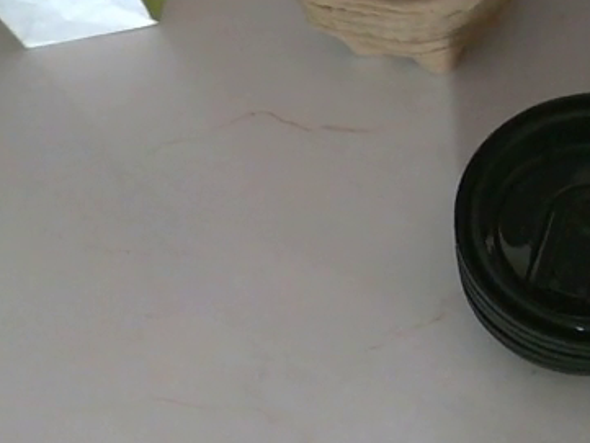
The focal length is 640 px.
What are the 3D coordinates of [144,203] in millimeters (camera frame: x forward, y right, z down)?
(361, -86, -10)

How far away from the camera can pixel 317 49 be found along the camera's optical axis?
0.377 metres

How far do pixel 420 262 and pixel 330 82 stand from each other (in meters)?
0.120

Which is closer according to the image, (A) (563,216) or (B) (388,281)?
(A) (563,216)

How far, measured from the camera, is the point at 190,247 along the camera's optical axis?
33.9 centimetres

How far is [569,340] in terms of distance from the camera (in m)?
0.219

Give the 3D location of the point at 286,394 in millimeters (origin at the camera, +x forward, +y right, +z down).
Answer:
(288, -4, 79)

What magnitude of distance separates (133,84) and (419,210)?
0.205 metres

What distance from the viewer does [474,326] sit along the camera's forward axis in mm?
282

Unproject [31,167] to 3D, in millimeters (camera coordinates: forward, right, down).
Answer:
(400, -169, -35)

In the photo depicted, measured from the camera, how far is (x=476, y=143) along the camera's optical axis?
0.323 metres

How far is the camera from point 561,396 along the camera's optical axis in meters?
0.260

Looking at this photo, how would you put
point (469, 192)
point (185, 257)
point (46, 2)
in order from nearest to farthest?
point (469, 192) < point (185, 257) < point (46, 2)

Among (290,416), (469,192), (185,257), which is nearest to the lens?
(469,192)

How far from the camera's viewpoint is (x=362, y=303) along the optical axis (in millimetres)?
300

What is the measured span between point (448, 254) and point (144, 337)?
154mm

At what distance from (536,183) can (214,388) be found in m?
0.164

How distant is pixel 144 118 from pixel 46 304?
0.418 feet

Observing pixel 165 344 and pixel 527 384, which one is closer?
pixel 527 384

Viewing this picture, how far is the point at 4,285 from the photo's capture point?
36.2cm

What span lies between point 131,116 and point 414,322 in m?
0.217

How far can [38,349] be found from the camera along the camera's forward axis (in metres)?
0.335

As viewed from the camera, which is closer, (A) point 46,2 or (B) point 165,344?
(B) point 165,344
